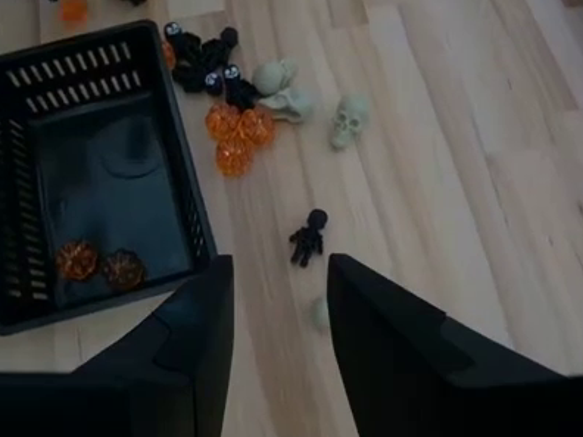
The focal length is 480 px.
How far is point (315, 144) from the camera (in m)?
0.309
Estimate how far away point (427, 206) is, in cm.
29.5
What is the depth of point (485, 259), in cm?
28.3
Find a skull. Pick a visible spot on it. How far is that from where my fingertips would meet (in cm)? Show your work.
Where the fingertips would meet: at (278, 276), depth ≈ 10.9 cm
Skull: at (351, 118), depth ≈ 30.1 cm
Forward = object depth − fingertip depth = 30.1 − 10.9 = 19.2 cm
Right of the fingertips ≈ 6.4 cm
Down from the fingertips ≈ -6.6 cm
Total distance = √(forward² + right² + down²) = √(19.2² + 6.4² + (-6.6)²) = 21.3 cm
